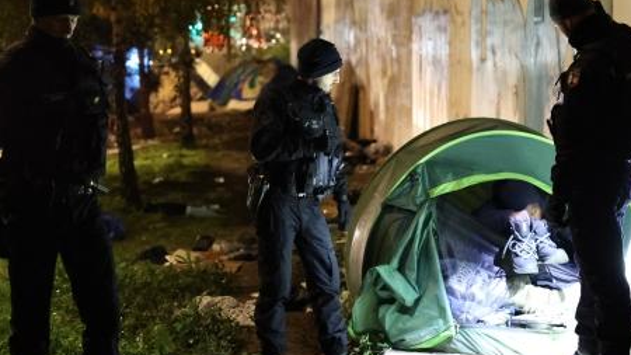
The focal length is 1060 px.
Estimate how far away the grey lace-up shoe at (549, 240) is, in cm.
702.7
